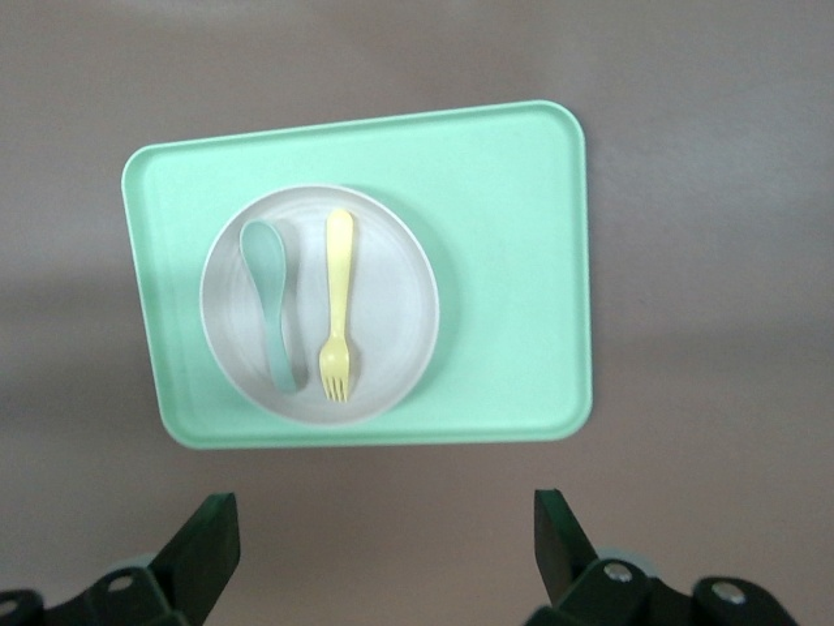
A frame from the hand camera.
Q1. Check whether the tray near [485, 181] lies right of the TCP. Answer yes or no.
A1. Yes.

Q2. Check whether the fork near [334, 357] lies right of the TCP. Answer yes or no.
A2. No.

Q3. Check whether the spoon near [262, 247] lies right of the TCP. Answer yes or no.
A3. No.

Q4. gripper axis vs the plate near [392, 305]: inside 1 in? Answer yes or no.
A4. No.

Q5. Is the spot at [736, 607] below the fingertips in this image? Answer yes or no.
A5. Yes.

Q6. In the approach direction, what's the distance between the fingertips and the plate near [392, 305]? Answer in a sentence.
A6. Counting only the direction the gripper points, the plate near [392, 305] is ahead of the jaw tips by 25.8 cm.

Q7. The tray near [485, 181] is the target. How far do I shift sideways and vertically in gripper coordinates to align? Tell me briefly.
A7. It's 6.4 cm to the right and 13.6 cm up.

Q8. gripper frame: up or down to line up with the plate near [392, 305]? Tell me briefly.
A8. It's up in the gripper's frame.

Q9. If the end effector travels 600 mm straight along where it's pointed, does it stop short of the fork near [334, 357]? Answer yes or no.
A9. No.

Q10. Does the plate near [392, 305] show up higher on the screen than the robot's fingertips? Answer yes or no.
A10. Yes.

